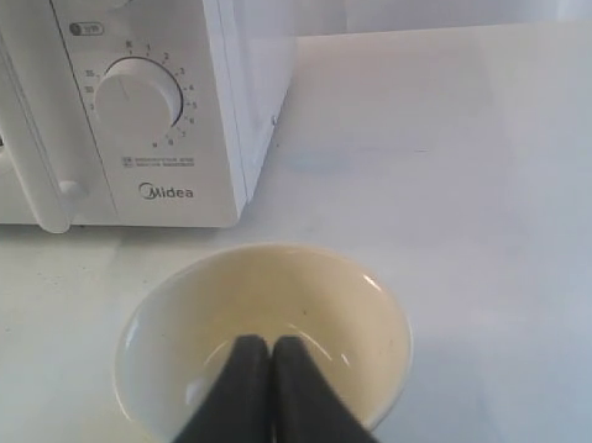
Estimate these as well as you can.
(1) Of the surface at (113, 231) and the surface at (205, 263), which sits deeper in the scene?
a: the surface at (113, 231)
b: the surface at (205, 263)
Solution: a
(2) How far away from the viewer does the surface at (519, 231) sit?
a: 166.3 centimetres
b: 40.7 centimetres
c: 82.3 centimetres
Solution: b
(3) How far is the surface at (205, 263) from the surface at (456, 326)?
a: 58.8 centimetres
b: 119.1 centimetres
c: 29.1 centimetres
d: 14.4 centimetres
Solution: d
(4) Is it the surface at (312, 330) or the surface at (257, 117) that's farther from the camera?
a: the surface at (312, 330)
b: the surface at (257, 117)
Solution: b
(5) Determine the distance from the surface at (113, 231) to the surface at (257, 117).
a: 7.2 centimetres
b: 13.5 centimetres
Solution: b
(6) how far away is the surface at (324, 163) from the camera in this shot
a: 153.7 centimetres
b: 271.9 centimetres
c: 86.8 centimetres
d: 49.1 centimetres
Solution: d
